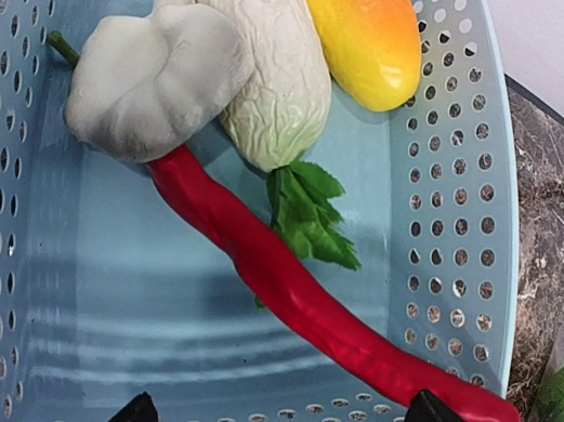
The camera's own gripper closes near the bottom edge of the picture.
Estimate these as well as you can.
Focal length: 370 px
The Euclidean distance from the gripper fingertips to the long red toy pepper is 5.8 cm.
